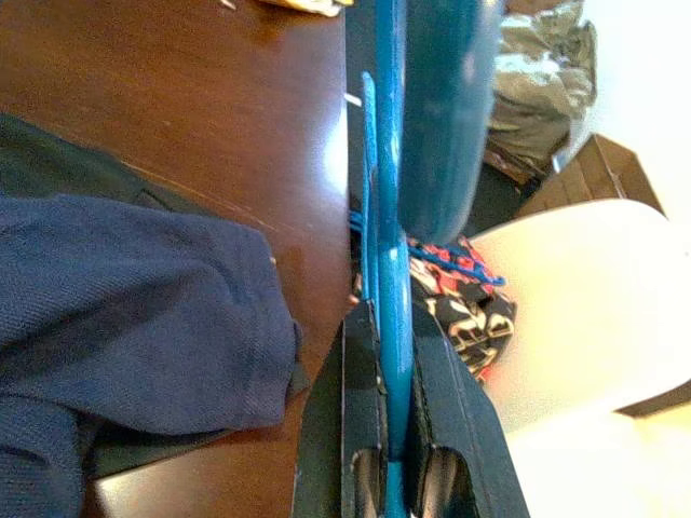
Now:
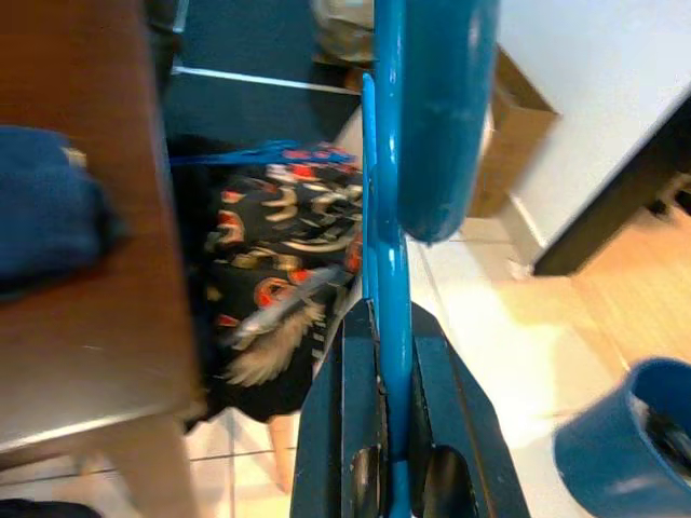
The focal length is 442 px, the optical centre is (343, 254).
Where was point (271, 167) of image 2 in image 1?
[414, 263]
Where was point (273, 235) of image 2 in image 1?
hidden
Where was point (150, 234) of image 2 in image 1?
hidden
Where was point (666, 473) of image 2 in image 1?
out of view
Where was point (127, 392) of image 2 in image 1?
out of view
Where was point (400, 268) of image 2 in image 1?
moved
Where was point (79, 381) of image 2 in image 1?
out of view
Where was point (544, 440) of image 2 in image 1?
out of view
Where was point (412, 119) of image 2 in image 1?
on the gripper
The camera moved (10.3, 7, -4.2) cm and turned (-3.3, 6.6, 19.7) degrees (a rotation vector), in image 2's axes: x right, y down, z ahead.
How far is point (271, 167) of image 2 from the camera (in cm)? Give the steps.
Same point in image 1: (414, 263)
Lens distortion: small
Without the rotation = (414, 263) rotated by (3.3, -6.6, -19.7) degrees = (358, 222)
Parallax in x = 358 - 271 = 87 px
Pixels from centre = 358 - 343 = 15 px
Depth = (focal length * move right - pixels from centre * move ahead) / parallax = (442 * 10.3 - 15 * (-4.2)) / 87 = (4552.6 - (-63)) / 87 = 4615.6 / 87 = 53.1 cm
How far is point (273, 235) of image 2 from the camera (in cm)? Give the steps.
Same point in image 1: hidden, so can't triangulate
Estimated depth: about 46.6 cm
